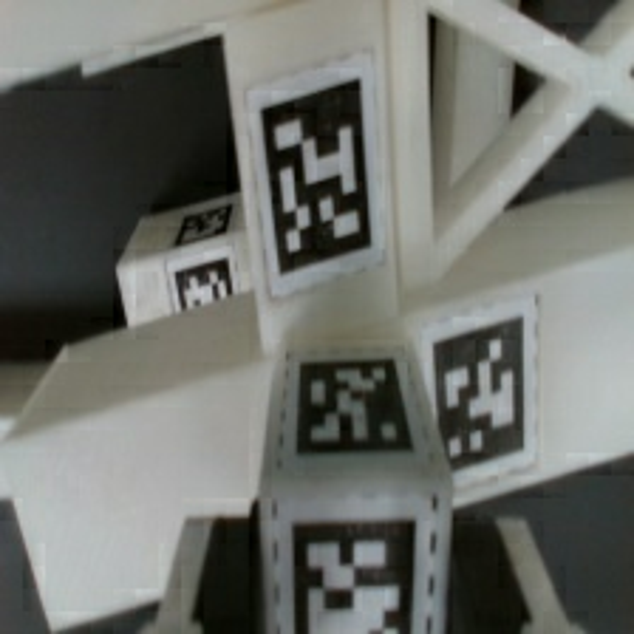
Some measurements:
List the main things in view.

White beams, tagged blocks, black-and-white square markers

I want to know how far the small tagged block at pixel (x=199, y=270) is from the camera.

The camera is 18.0 centimeters from the small tagged block at pixel (x=199, y=270).

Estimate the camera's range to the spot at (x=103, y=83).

I'd say 18.6 centimeters.

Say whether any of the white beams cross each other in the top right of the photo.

Yes, white bars cross each other in the top right.

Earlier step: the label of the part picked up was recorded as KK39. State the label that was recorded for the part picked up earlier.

The recorded label was KK39.

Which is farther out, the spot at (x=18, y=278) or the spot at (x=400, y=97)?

I think the spot at (x=18, y=278).

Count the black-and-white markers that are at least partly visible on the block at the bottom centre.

Two

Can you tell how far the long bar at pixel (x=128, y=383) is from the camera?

I'd estimate 11.3 centimeters.

